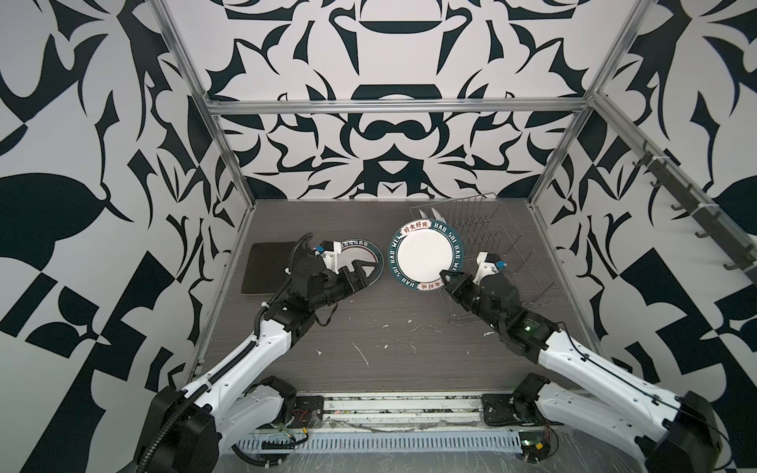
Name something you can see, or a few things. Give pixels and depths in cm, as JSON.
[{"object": "dark square plate", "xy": [257, 254], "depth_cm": 104.9}]
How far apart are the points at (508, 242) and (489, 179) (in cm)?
31.6
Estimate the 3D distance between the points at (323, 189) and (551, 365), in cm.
99.0
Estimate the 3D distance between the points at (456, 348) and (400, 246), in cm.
33.8
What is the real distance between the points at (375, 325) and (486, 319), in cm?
38.1
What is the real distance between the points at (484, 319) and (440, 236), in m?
0.258
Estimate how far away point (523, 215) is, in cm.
123.8
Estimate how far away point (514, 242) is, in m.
1.014
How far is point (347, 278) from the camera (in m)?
0.687
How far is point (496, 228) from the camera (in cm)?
109.9
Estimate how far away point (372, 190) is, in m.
1.258
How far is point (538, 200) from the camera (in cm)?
126.4
